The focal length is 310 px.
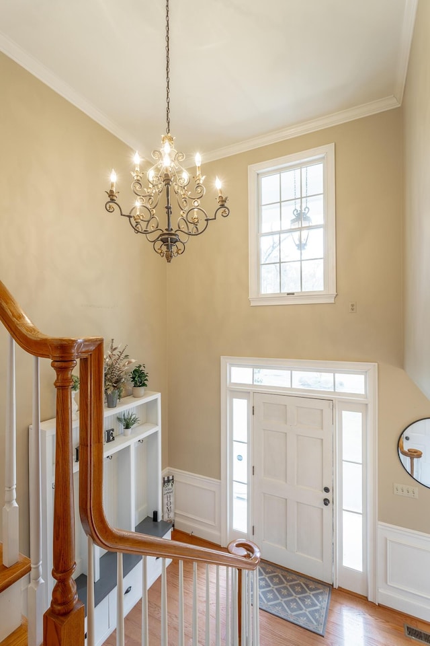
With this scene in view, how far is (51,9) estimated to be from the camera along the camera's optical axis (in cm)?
206

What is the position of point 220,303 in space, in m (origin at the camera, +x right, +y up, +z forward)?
(0.07, 0.23, 3.75)

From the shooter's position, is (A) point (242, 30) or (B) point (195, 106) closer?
(A) point (242, 30)

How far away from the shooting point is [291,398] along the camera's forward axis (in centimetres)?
341

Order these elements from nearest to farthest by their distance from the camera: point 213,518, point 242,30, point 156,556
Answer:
point 156,556
point 242,30
point 213,518

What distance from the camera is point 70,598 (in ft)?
2.66

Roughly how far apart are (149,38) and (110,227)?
156 cm

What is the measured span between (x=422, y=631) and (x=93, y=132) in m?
5.36

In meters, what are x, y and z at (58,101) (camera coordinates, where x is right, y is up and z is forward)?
(-1.34, 1.88, 2.67)

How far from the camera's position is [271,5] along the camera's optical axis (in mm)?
2053

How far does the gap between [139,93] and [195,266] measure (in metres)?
1.79

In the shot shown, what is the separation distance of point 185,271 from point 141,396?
163 cm

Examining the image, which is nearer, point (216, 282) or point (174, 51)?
point (174, 51)

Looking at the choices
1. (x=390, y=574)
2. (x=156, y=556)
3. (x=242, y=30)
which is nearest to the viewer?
(x=156, y=556)

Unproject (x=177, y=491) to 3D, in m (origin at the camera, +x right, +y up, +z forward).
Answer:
(-0.48, -2.16, 4.01)

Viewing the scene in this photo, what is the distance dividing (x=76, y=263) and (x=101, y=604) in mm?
2801

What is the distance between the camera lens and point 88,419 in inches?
33.8

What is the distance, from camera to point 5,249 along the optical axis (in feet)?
7.46

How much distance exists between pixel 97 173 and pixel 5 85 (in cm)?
89

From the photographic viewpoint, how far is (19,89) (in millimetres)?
2381

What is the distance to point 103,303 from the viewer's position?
312 centimetres

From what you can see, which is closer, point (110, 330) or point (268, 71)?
point (268, 71)

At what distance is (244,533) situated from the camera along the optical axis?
358 centimetres
